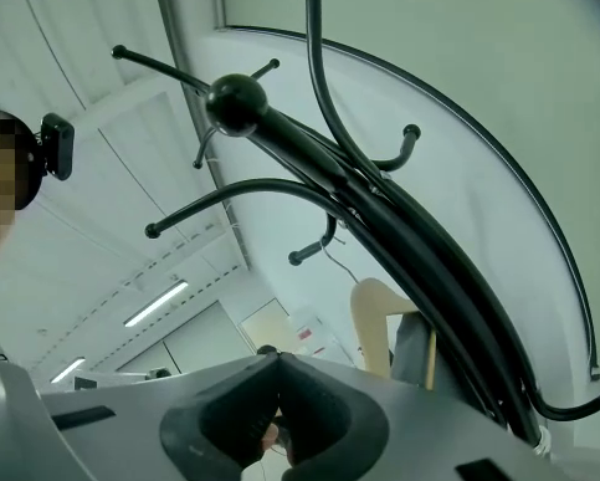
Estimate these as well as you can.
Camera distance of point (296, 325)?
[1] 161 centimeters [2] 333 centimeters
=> 1
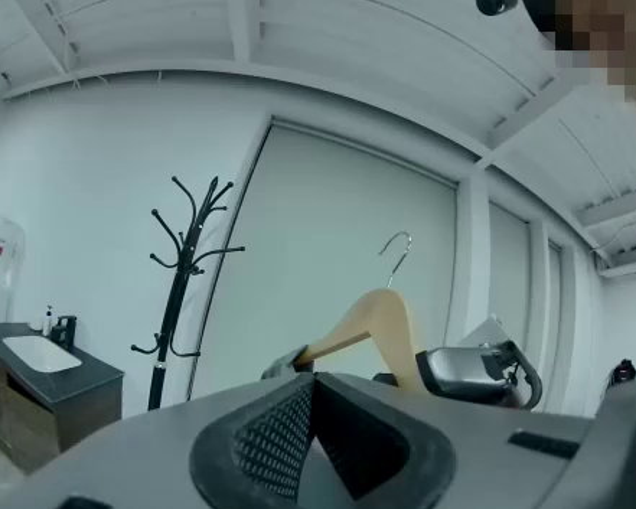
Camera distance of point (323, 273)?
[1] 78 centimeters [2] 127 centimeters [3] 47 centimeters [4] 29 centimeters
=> 2
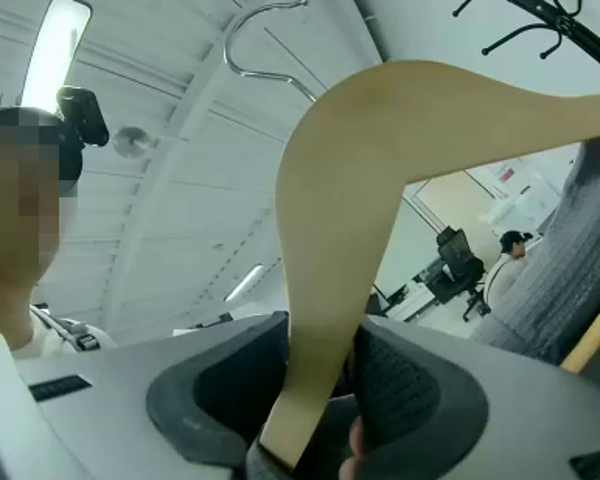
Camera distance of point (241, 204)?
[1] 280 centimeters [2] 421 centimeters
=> 1
